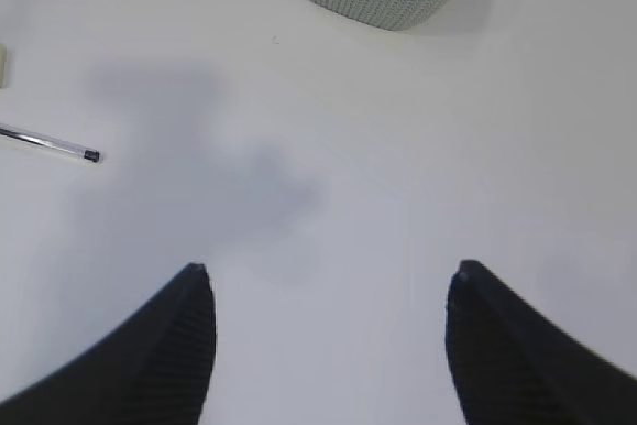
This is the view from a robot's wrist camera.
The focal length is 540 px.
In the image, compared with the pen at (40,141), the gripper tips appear lower.
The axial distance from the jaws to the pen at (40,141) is 27.1 centimetres.
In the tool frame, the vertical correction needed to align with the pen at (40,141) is 7.4 centimetres down.
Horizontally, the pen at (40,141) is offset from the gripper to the left.
